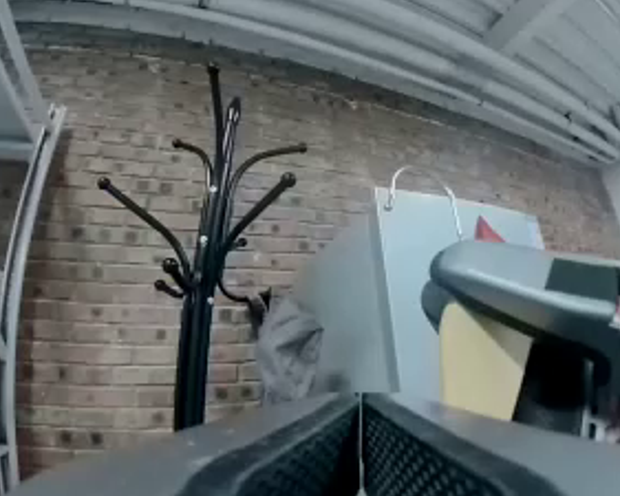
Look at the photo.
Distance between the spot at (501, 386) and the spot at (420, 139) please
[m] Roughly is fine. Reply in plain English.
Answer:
Just about 1.6 metres.
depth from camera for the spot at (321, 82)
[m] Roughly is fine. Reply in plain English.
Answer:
Somewhere near 1.5 metres.
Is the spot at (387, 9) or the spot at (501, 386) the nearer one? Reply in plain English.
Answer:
It's the spot at (501, 386).
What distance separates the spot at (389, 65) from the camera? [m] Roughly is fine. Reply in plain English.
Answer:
The camera is 1.4 metres from the spot at (389, 65).
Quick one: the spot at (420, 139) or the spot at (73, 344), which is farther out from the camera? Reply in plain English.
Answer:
That's the spot at (420, 139).
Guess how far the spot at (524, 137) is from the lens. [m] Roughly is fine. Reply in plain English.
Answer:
About 2.0 metres.
